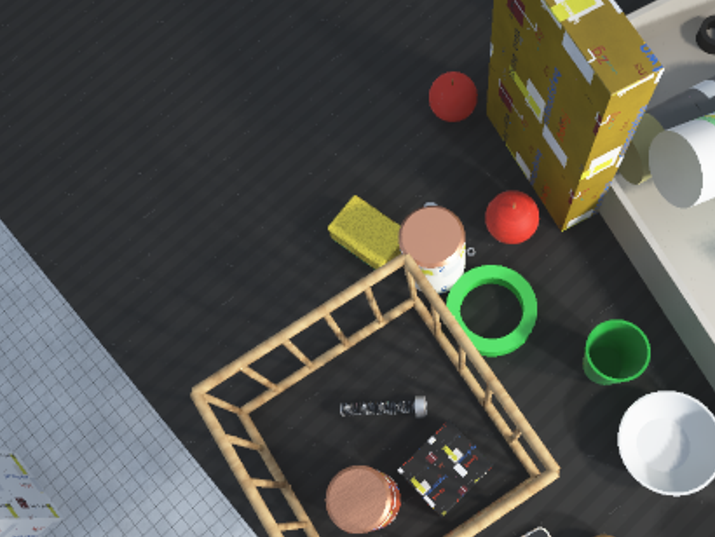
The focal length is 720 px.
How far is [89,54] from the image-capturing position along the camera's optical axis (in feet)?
3.495

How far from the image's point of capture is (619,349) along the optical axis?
31.94 inches

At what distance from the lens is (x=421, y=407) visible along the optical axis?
815mm

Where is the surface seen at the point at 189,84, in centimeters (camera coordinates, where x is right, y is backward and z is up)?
(-23.2, -102.7, 25.4)

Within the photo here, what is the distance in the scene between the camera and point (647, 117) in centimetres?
83.5

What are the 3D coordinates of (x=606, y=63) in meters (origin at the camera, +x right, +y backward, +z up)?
(0.211, -0.604, 0.173)

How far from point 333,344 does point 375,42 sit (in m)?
0.428

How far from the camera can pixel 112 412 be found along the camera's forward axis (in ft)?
6.055

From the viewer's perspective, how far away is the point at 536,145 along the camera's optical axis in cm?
82.4

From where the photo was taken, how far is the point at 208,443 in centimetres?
86.1

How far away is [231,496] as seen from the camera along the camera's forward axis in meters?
0.837

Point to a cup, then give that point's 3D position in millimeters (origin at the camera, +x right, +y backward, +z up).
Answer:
(616, 353), at (306, -823, -100)
